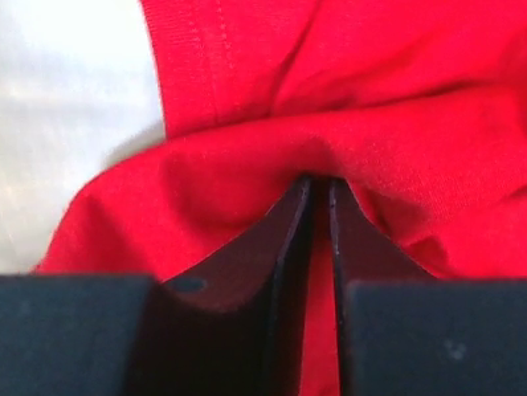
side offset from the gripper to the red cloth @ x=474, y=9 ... right by 40 mm
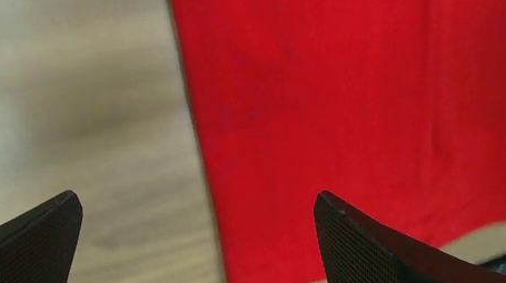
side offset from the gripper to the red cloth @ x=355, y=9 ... right by 78 mm
